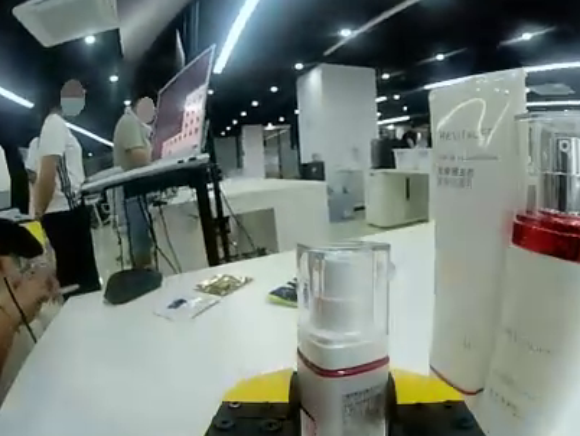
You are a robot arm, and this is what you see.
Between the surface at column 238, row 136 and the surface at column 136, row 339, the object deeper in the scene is the surface at column 238, row 136.
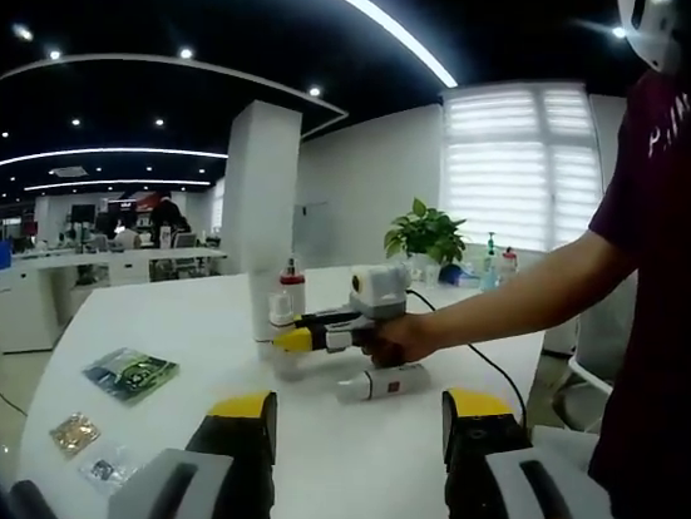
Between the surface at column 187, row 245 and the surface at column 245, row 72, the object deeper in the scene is the surface at column 187, row 245.
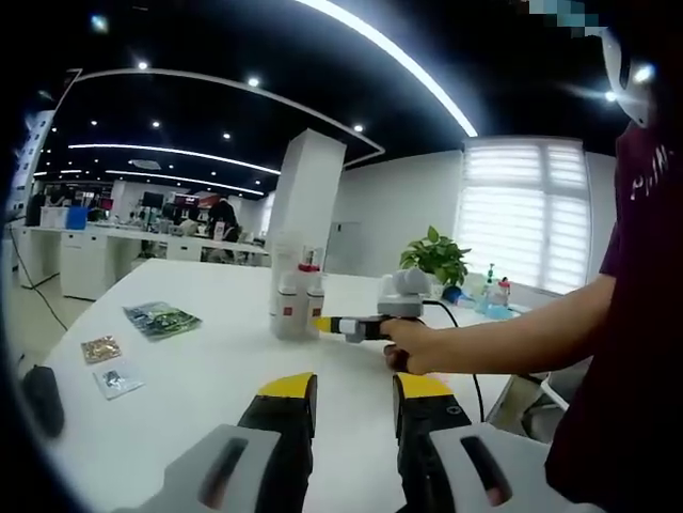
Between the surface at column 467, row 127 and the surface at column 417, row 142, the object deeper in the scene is the surface at column 417, row 142.
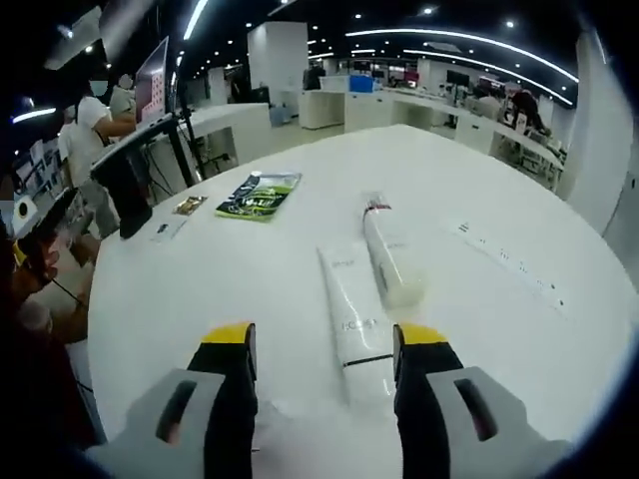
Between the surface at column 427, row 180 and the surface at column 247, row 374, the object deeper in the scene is the surface at column 427, row 180.
